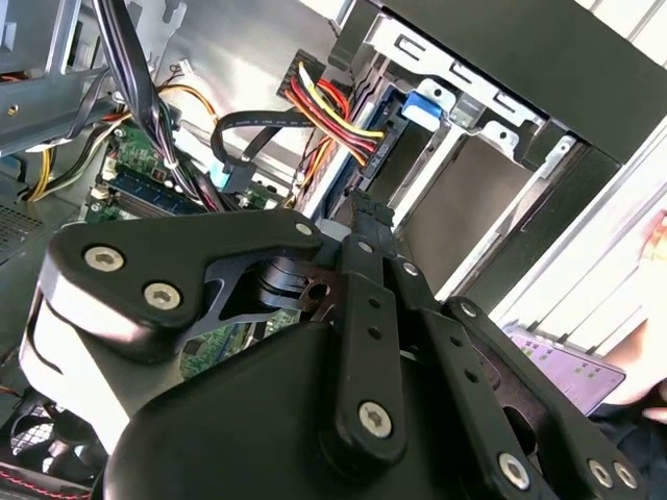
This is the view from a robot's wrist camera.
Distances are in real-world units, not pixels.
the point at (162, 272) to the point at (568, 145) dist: 17 cm.
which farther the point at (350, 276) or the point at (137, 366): The point at (350, 276).
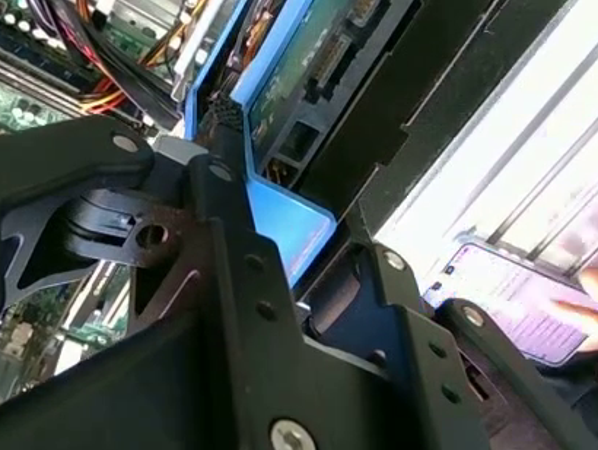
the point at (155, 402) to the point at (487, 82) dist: 19 cm.
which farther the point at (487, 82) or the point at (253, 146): The point at (487, 82).
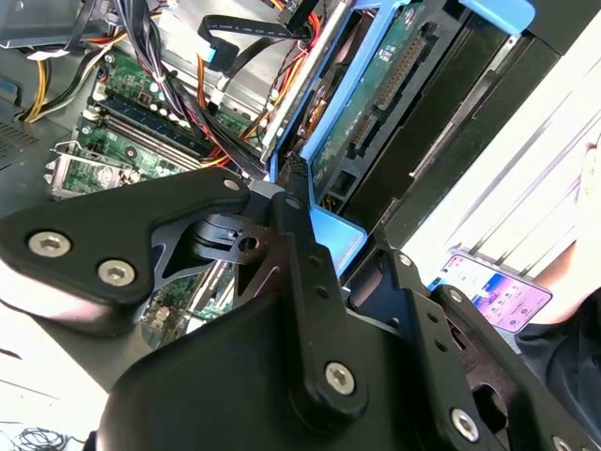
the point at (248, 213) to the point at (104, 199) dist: 4 cm.
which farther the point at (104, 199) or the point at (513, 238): The point at (513, 238).
